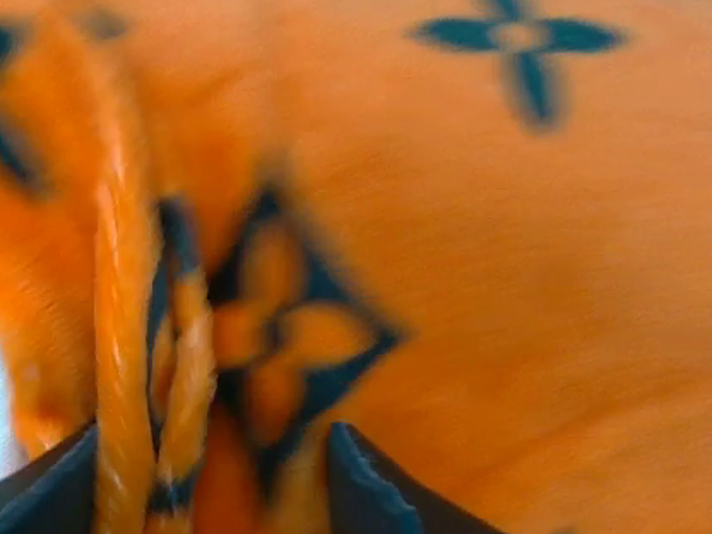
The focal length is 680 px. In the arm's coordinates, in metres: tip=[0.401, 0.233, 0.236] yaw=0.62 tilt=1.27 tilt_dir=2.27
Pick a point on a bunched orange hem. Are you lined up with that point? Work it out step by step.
Bunched orange hem: pixel (129, 372)
Where the gripper would land if it went straight down: (242, 454)
Error right in the picture ≈ -0.018 m
Error up in the picture ≈ 0.011 m
Picture right, in the arm's axes = (cos(yaw), sin(yaw)) = (cos(0.62), sin(0.62)) = (0.814, 0.581)
Picture up, in the arm's axes = (-sin(yaw), cos(yaw)) = (-0.581, 0.814)
Move = error right · picture right + error up · picture up = -0.018 · (0.814, 0.581) + 0.011 · (-0.581, 0.814) = (-0.021, -0.002) m
Target = tip + move = (0.401, 0.233) + (-0.021, -0.002) = (0.380, 0.231) m
Distance to move = √((-0.021)² + (-0.002)²) = 0.021 m
Lined up (within 0.02 m)? 0.021 ≥ 0.02, so no
